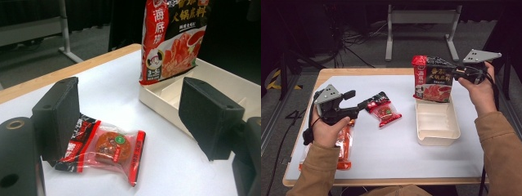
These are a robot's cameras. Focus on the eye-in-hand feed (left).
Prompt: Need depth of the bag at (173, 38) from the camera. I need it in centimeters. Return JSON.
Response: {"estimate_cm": 33.9}

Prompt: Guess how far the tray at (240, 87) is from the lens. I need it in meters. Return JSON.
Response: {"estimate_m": 0.378}

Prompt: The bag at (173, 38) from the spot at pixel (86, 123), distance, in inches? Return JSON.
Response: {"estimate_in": 9.1}

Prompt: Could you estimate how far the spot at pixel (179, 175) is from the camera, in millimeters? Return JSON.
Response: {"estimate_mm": 291}

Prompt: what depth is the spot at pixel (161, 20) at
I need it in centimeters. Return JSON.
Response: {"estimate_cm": 29.9}

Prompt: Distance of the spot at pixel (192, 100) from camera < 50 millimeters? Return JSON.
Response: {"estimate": false}

